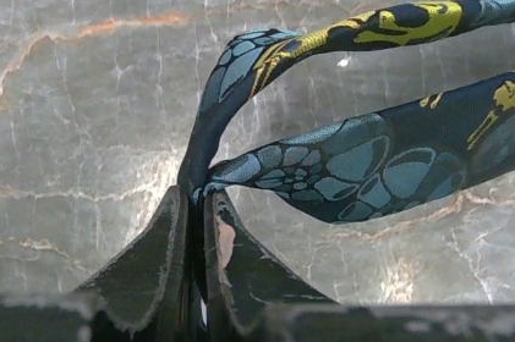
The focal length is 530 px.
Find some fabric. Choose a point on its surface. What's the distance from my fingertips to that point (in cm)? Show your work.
Where the fingertips would meet: at (195, 202), depth ≈ 14.9 cm
Fabric: at (383, 161), depth ≈ 16.2 cm
Ahead = object depth - fingertip depth = 16.2 - 14.9 = 1.3 cm
Right of the fingertips ≈ 5.7 cm
Down from the fingertips ≈ -1.1 cm
Total distance = √(ahead² + right² + down²) = √(1.3² + 5.7² + (-1.1)²) = 5.9 cm
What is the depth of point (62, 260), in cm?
24.9
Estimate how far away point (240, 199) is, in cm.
24.5
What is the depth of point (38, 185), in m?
0.255
